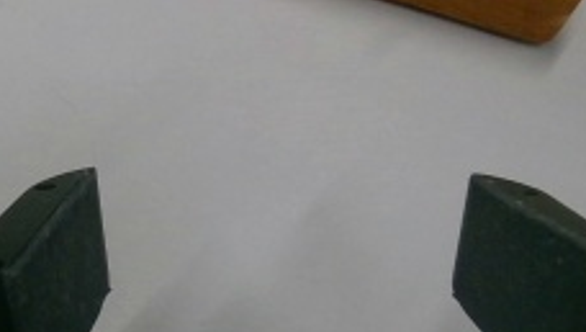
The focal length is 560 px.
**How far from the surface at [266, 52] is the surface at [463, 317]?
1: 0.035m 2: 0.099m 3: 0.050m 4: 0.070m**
2

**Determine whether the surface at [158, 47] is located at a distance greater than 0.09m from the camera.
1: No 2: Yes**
2

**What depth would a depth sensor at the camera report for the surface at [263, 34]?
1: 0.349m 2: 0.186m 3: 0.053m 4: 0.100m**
2

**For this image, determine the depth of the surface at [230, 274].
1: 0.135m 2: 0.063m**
1

